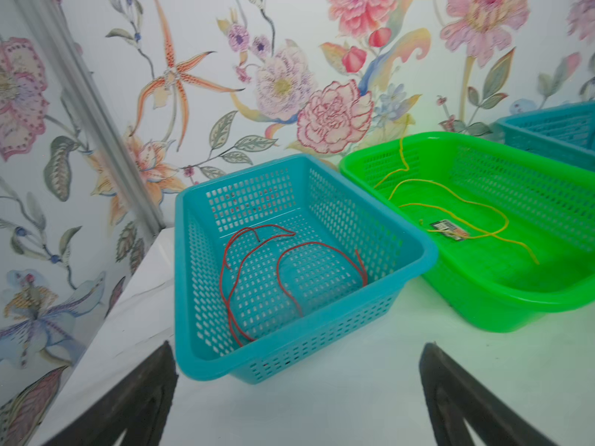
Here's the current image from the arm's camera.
Question: Find the depth of the spot at pixel column 554, row 162. Measure in inches.
Answer: 14 inches

Question: Need depth of the spot at pixel column 339, row 212 from the camera. Measure in inches.
Answer: 16 inches

Question: For this image, determine the depth of the spot at pixel column 471, row 72. Measure in inches.
Answer: 18 inches

Question: Which is at a greater distance from the camera, the spot at pixel column 122, row 60 or the spot at pixel column 474, row 324?
Answer: the spot at pixel column 122, row 60

Question: Tell me the distance from the viewpoint to the spot at pixel column 232, row 100. Measure in inches.
Answer: 19 inches

Question: How far into the scene is the spot at pixel column 413, row 104, counting from the camera? Measure in inches.
Answer: 19 inches

